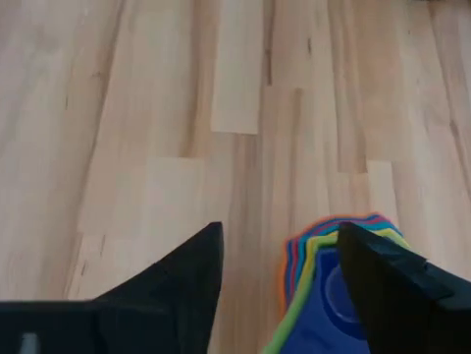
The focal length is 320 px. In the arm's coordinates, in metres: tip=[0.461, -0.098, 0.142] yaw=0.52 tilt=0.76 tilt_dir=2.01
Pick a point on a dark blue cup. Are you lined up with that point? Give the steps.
Dark blue cup: pixel (335, 294)
Spot straight below the gripper: (253, 276)
Offset right in the picture ≈ 0.039 m
Offset up in the picture ≈ -0.016 m
Picture right, in the arm's axes = (cos(yaw), sin(yaw)) = (cos(0.52), sin(0.52)) = (0.868, 0.497)
Picture up, in the arm's axes = (-sin(yaw), cos(yaw)) = (-0.497, 0.868)
Move = offset right * picture right + offset up * picture up = 0.039 * (0.868, 0.497) + (-0.016) * (-0.497, 0.868) = (0.042, 0.005) m
New position = tip + move = (0.461, -0.098) + (0.042, 0.005) = (0.503, -0.093) m
Distance to move = sqrt(0.042^2 + 0.005^2) = 0.042 m
Lined up (within 0.02 m)? 0.042 >= 0.02, so no
